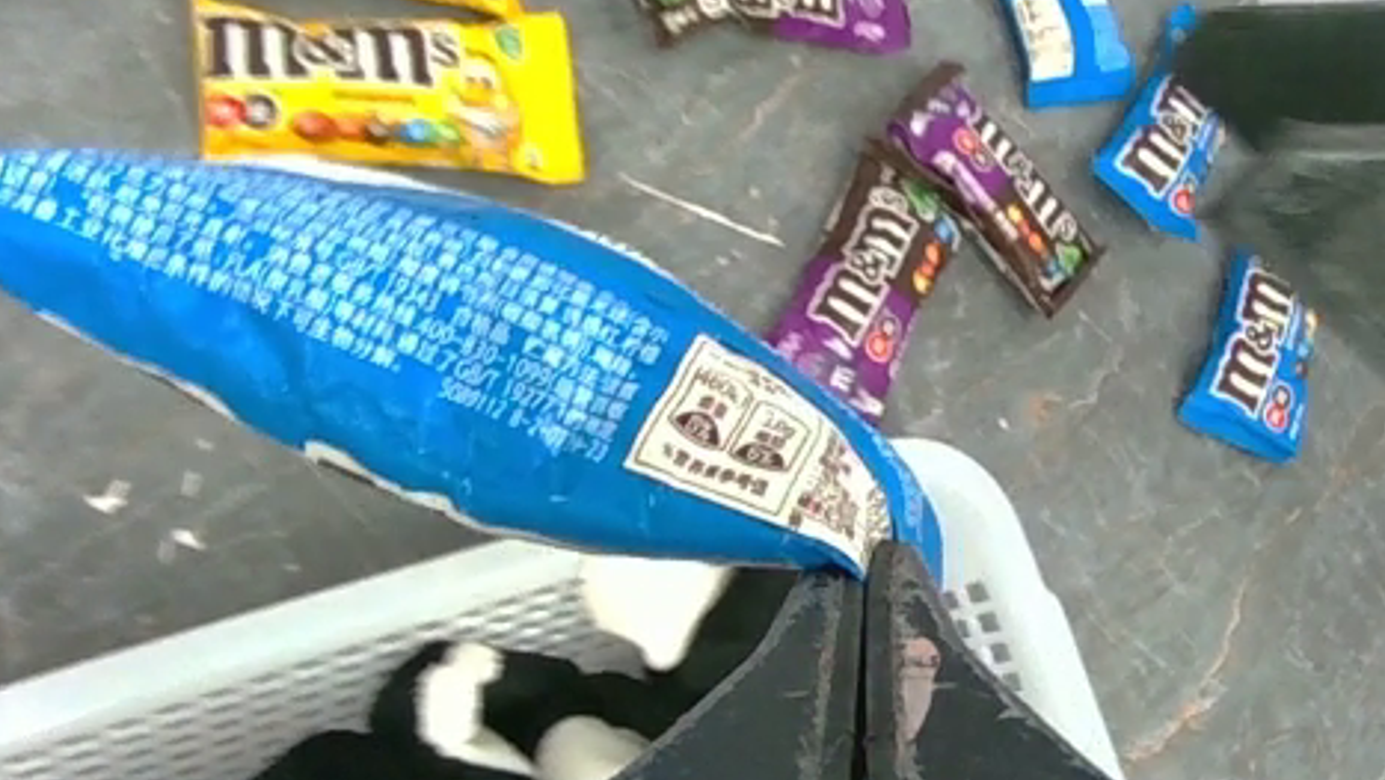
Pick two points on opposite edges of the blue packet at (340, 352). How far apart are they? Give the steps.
Actual size ≈ 3.0 cm
Opposite edges: (300, 449), (411, 184)
Size in pixels = sqrt((411 - 300)^2 + (449 - 184)^2) = 287 px
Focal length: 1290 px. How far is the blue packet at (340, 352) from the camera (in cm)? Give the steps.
Depth = focal length * actual size / size in pixels = 1290 * 3.0 / 287 = 13.5 cm
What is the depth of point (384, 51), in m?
0.436
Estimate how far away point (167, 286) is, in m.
0.125
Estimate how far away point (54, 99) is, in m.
0.409
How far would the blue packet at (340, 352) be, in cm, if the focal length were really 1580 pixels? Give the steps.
Depth = focal length * actual size / size in pixels = 1580 * 3.0 / 287 = 16.5 cm
